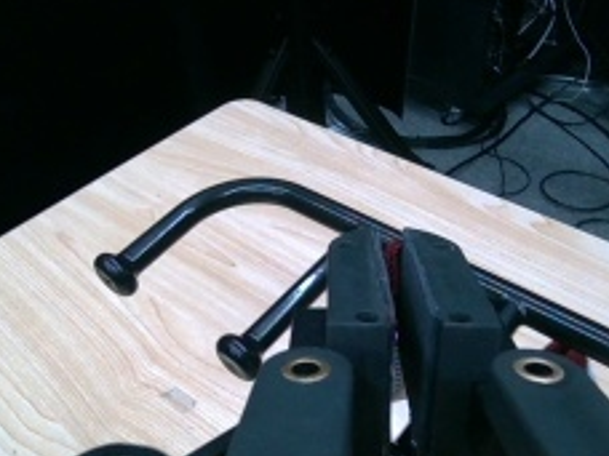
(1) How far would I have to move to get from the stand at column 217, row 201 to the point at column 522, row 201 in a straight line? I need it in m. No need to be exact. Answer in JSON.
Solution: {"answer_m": 1.39}
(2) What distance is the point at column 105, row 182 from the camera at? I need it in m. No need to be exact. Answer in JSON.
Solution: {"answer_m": 0.52}
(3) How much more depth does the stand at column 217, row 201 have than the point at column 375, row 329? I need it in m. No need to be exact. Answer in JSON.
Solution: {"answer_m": 0.10}
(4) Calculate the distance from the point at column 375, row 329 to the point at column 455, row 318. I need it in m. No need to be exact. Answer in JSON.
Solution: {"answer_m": 0.01}
